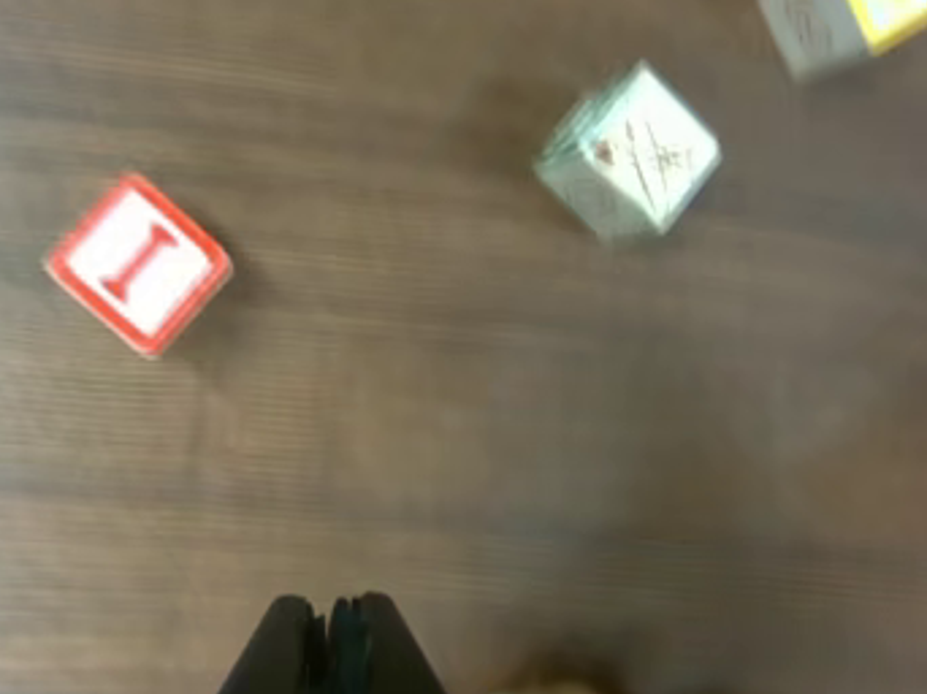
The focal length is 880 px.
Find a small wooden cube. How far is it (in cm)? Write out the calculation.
Position in the image: (635, 153)
Endpoints: (577, 213), (685, 106)
Apparent span = sqrt((685 - 577)^2 + (213 - 106)^2) = 152 px
True span ≈ 3.9 cm
Depth = focal length * true span / apparent span = 880 * 3.9 / 152 = 22.6 cm
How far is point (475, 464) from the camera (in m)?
0.25
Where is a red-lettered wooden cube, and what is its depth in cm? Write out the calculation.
Position in the image: (139, 264)
Endpoints: (87, 217), (194, 313)
Apparent span = sqrt((194 - 87)^2 + (313 - 217)^2) = 144 px
True span ≈ 3.2 cm
Depth = focal length * true span / apparent span = 880 * 3.2 / 144 = 19.6 cm
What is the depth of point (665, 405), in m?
0.26
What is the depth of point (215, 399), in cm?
23.1
